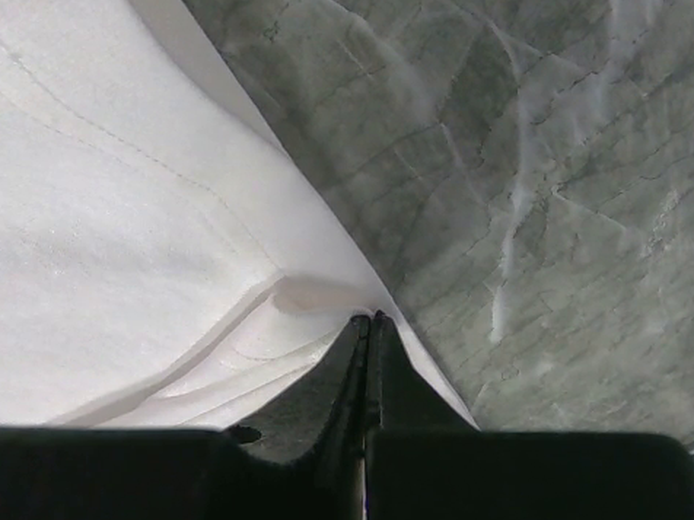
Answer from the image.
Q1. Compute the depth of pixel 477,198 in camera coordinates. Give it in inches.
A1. 5.1in

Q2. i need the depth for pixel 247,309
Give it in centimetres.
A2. 14.8cm

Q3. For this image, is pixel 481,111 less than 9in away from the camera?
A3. yep

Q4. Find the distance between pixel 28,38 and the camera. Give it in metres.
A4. 0.097m

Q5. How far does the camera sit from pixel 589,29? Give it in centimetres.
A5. 10.4cm

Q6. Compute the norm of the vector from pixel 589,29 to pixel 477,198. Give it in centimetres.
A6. 4.2cm

